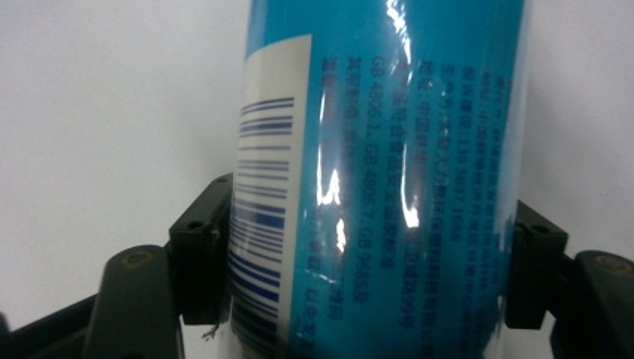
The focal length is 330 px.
Query: Is the blue tube seen at (389, 150) more remote from the camera than the surface at (90, 41)?
Result: no
Query: If you stretched a string from the surface at (57, 246) straight to the blue tube seen at (389, 150), how long would it be, in mm? Just the number.
Result: 118
Query: Report the depth value at the surface at (108, 157). Report lengths in mm. Just the number.
Result: 108
Query: What's the depth of the surface at (414, 91) in this frame, in mm? Just the number.
Result: 50
Query: Tell me the distance from the viewpoint to the surface at (18, 240). Report lengths in mm. Just the number.
Result: 109
